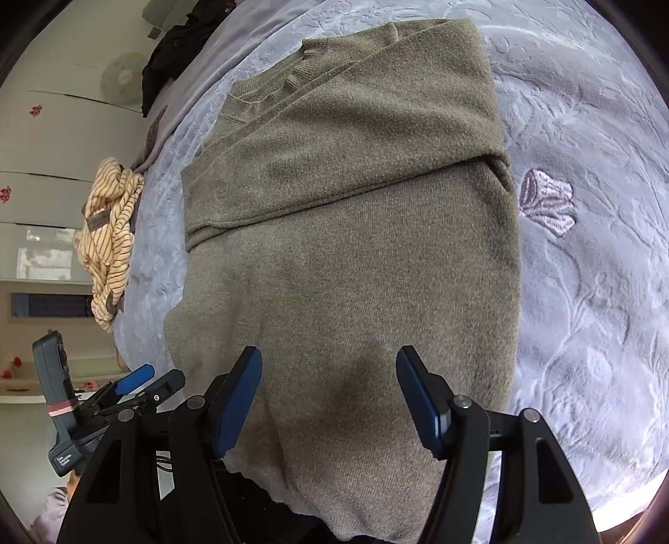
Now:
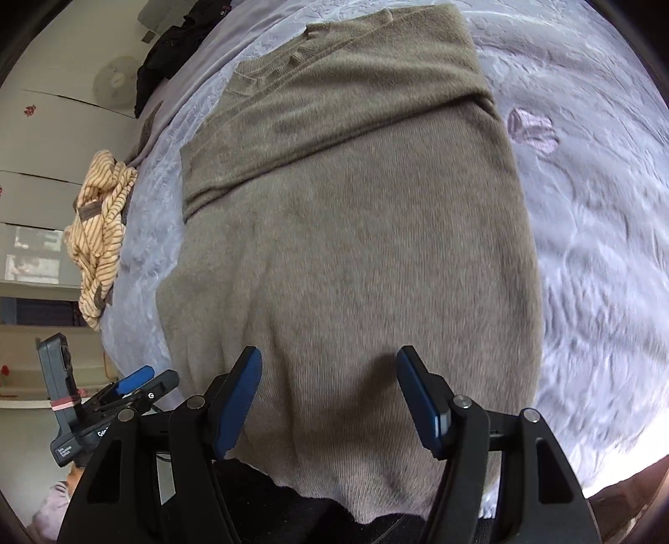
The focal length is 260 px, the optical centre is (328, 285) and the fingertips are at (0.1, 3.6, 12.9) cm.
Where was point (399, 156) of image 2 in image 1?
[392, 231]
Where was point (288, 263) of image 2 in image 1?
[279, 332]
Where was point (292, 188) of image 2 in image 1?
[284, 247]
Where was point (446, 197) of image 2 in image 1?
[435, 291]
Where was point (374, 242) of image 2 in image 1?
[357, 332]
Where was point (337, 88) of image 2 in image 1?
[332, 130]
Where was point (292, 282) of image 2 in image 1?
[282, 356]
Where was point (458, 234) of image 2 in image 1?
[439, 338]
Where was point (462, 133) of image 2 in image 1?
[465, 206]
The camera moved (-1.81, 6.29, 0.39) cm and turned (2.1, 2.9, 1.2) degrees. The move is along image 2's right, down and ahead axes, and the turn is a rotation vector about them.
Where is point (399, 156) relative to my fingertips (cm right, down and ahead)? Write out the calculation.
Same point in image 1: (392, 231)
Lens distortion: too large to triangulate
Depth by eye ~ 16.7 cm
Right of the camera ~ 5.1 cm
Down from the camera ~ -9.3 cm
From the fingertips = (right, down, depth) - fingertips = (5.1, -9.3, 16.7) - (0.1, 3.6, 12.9) = (5.0, -12.9, 3.8) cm
Is that point where the fingertips would close? no
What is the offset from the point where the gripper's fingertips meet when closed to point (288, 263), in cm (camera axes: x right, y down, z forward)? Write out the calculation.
Same point in image 1: (279, 332)
Lens distortion: small
With the camera's turn undone = (279, 332) rotated by (-2.1, -2.9, -1.2) degrees = (266, 344)
Disparity in y = 344 - 263 = 81 px
Pixels from centre = 344 - 285 = 59 px
Depth = (focal length * move down - pixels from centre * move ahead) / disparity = (260 * 6.29 - 59 * 0.39) / 81 = (1635.4 - 23.01) / 81 = 1612.39 / 81 = 19.9 cm
Right of the camera = (x - centre x) * depth / focal length = (288 - 328) * 19.9 / 260 = -3.1 cm
Down from the camera = (y - centre y) * depth / focal length = (263 - 285) * 19.9 / 260 = -1.7 cm
From the fingertips = (right, down, depth) - fingertips = (-3.1, -1.7, 19.9) - (0.1, 3.6, 12.9) = (-3.2, -5.3, 7.0) cm
Is that point where the fingertips would close? no
